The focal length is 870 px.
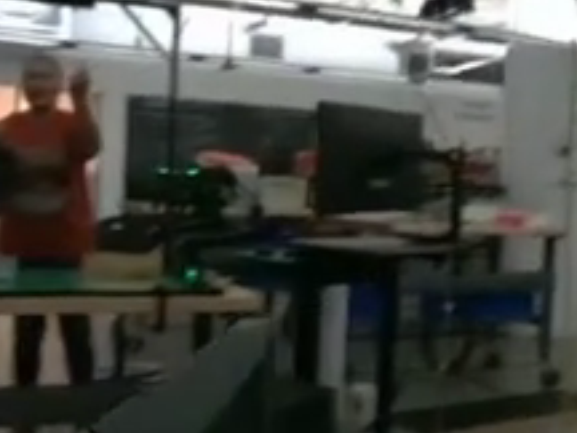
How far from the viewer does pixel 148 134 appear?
4.29 m

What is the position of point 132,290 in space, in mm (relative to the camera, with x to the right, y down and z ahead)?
(-491, 233, 2821)

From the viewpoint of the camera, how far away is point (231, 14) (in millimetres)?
5337

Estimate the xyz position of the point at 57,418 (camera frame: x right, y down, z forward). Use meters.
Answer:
(-0.686, 0.604, 2.667)

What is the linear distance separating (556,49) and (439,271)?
7.864 feet

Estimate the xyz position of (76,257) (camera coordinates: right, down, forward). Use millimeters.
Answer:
(-815, 159, 3444)

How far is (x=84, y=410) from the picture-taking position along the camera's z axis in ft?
8.81

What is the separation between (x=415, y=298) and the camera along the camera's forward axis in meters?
4.03

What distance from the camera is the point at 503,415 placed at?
440.1 centimetres

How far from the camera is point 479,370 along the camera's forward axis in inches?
206.20

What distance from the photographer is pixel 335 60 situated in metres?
5.54

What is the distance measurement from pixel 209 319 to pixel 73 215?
755 mm

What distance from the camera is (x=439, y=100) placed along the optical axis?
5695 millimetres

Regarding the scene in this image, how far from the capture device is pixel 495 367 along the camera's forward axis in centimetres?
528.9
